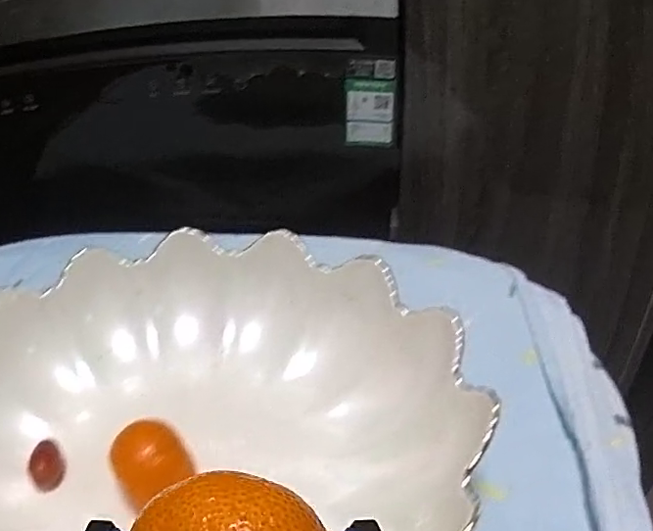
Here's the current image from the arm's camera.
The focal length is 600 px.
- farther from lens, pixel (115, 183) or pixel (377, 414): pixel (115, 183)
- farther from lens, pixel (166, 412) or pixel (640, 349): pixel (640, 349)
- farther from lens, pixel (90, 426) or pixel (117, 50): pixel (117, 50)
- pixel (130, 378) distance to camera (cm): 34
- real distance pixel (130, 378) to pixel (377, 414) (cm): 15
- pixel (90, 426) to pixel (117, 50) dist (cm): 37
